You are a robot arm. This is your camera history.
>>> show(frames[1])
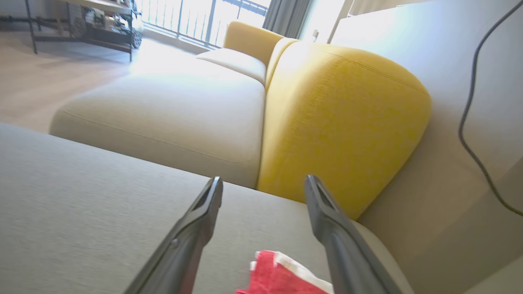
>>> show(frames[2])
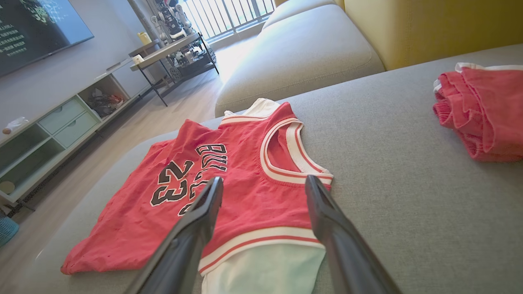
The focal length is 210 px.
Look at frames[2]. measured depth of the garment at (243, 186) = 0.30 m
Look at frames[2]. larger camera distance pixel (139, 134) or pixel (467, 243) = pixel (139, 134)
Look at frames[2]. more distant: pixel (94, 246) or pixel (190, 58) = pixel (190, 58)
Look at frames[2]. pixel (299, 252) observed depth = 0.21 m
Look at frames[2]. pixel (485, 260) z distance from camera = 0.16 m
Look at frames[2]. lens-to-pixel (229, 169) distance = 0.34 m
